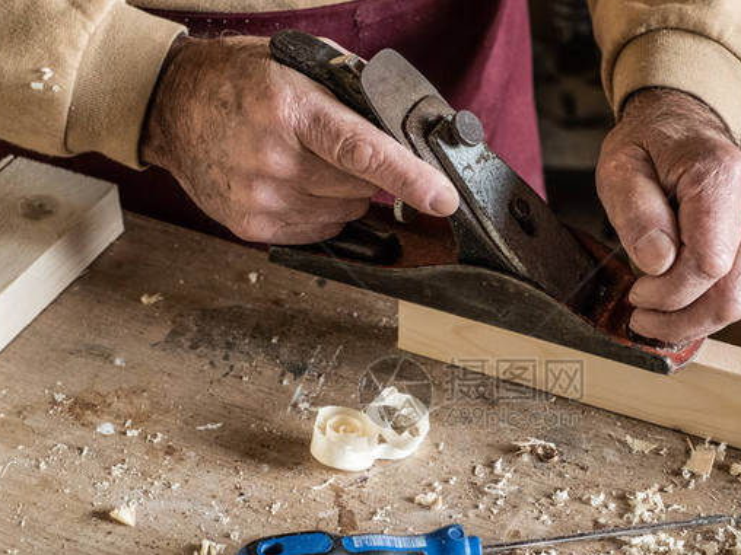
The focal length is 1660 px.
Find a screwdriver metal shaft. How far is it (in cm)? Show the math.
Location: (610, 532)
Endpoints: (482, 549), (735, 517)
Span in pixels = √((735 - 482)² + (549 - 517)²) = 255 px
True span ≈ 11.7 cm
Depth = focal length · true span / span in pixels = 1660 · 11.7 / 255 = 76.2 cm
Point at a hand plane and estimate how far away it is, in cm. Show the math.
Location: (479, 236)
Endpoints: (272, 53), (665, 373)
Span in pixels = √((665 - 272)² + (373 - 53)²) = 507 px
True span ≈ 24.2 cm
Depth = focal length · true span / span in pixels = 1660 · 24.2 / 507 = 79.2 cm
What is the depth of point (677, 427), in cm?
80.5
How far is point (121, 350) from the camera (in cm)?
82.8
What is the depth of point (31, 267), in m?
0.830
